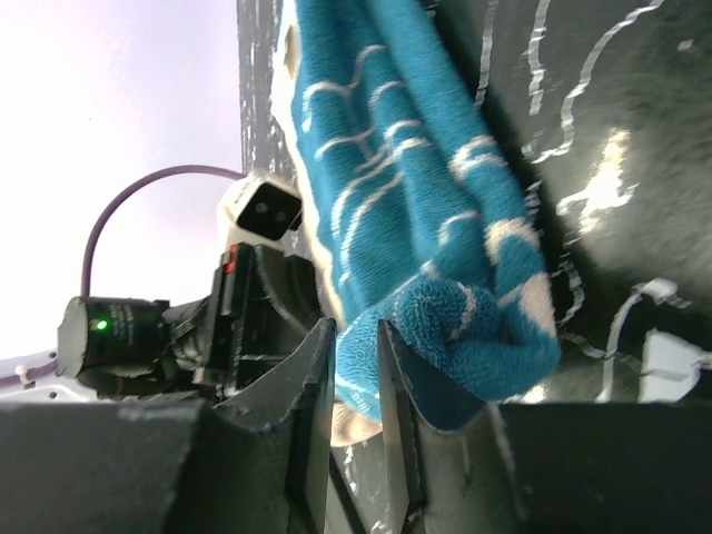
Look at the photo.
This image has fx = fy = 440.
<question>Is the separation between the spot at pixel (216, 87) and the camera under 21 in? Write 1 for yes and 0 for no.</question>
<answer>0</answer>
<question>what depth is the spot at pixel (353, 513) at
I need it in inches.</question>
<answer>14.5 in</answer>
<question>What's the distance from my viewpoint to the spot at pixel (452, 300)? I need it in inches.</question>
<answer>5.1 in</answer>
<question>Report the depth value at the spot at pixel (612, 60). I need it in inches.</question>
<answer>4.4 in</answer>
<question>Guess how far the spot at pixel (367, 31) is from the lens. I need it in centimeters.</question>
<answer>19.3 cm</answer>
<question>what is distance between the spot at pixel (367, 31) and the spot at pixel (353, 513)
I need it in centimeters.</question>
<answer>35.9 cm</answer>
